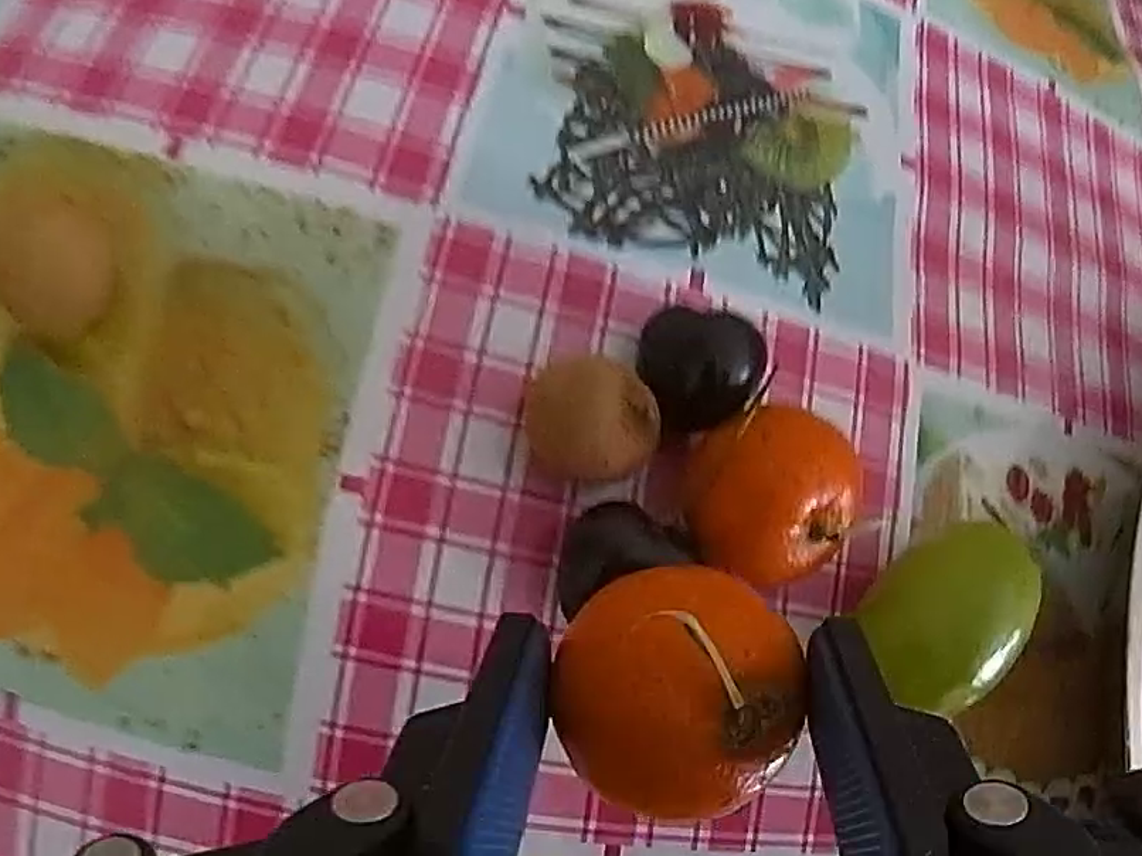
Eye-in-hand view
With respect to the camera, is the tabletop fruit at [672, 673] moved farther or closer when it's brought to the green fruit at [948, 615]?

farther

The small tan fruit at [594, 424] wider than 2 inches?

no

With fingers that open to 0.62 inches, is the tabletop fruit at [672, 673] too wide for the gripper to close around it?

yes

to bring the small tan fruit at [594, 424] to the tabletop fruit at [672, 673], closer to camera or farther from camera?

closer

Which way across the photo must the green fruit at [948, 615] be dragged so that it reaches the tabletop fruit at [672, 673]? Answer right or left.

left

The small tan fruit at [594, 424] remains still. In the picture, must the green fruit at [948, 615] travel down or up to get to it?

up

